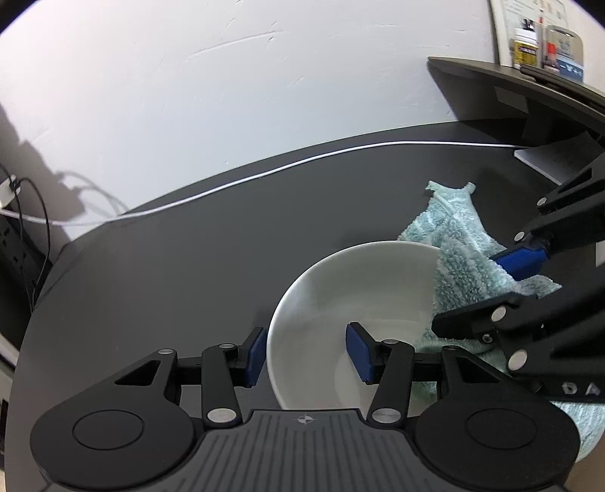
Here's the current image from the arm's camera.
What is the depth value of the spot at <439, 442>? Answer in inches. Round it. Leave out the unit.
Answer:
2
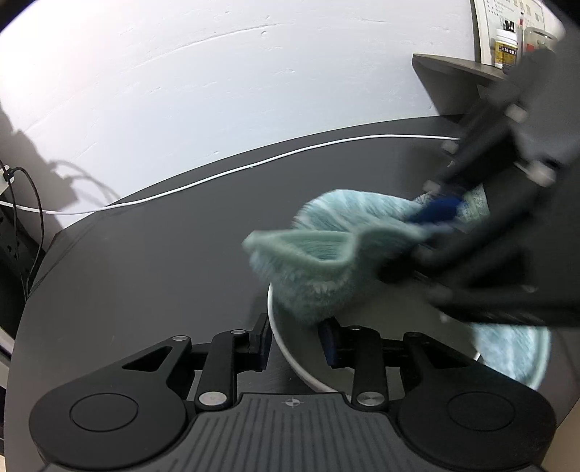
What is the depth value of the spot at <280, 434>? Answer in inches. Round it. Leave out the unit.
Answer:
2
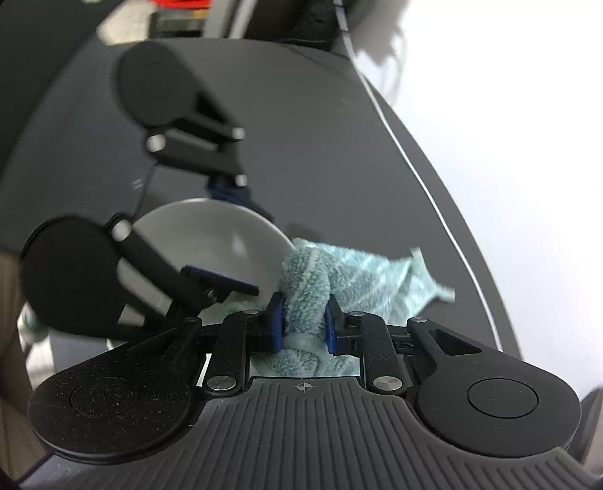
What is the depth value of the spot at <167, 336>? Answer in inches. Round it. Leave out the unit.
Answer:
3
